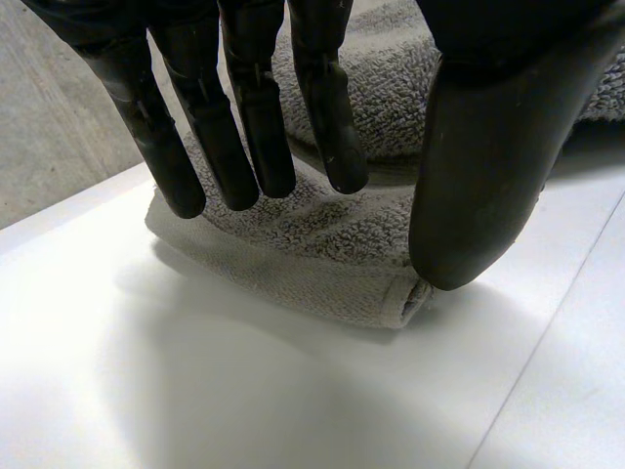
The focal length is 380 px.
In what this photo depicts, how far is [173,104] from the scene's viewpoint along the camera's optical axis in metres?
0.552

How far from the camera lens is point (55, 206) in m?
0.451

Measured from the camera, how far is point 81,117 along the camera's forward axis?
48.0 centimetres

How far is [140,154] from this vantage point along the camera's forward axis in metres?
0.533

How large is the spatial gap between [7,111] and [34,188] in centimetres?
8.8

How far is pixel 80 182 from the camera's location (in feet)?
1.606

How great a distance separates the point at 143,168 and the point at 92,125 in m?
0.081

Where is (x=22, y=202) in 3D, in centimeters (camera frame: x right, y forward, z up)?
(-34.7, 45.3, 4.2)

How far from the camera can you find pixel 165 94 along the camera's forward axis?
1.785ft

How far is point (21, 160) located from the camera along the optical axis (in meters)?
0.448

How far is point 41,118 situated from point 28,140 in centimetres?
3.0

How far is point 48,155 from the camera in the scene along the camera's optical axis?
0.463m

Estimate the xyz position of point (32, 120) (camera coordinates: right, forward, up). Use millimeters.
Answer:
(-331, 448, 138)

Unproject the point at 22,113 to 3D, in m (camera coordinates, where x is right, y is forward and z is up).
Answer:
(-0.338, 0.442, 0.144)

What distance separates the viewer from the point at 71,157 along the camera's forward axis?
18.89 inches
